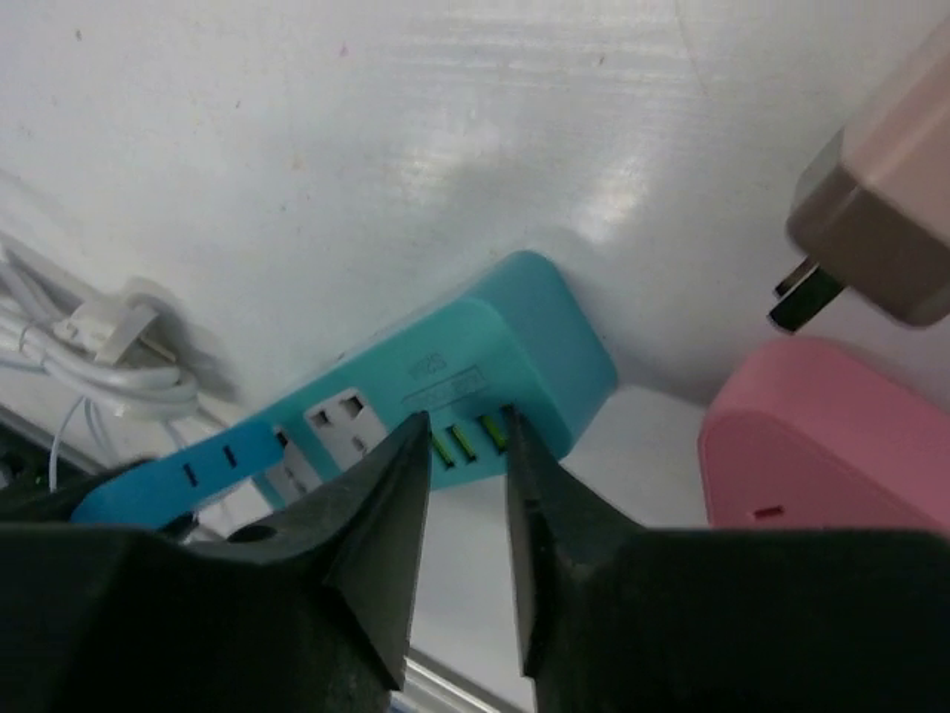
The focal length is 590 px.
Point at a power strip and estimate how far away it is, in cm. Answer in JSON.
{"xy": [512, 340], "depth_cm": 13.6}
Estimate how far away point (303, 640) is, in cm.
5.8
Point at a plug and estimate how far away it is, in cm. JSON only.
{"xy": [869, 222], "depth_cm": 8.1}
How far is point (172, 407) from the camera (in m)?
0.262
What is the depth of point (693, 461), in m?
0.163
